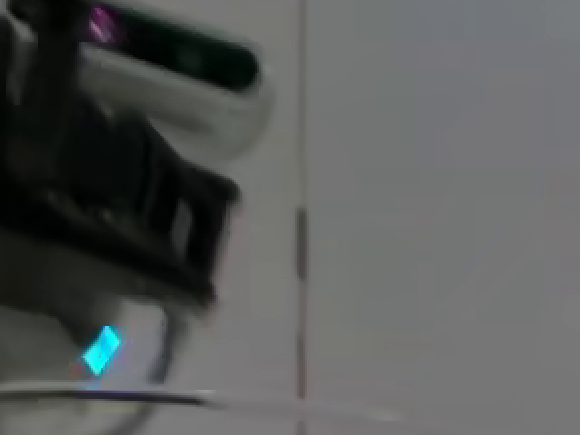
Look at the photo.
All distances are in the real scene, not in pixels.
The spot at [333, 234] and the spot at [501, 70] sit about 15.1 centimetres from each other.
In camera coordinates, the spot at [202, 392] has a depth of 79.1 centimetres.
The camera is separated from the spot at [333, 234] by 78.9 centimetres.
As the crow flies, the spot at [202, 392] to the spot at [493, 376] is 20.0 centimetres.
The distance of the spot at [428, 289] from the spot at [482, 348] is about 5.7 centimetres.
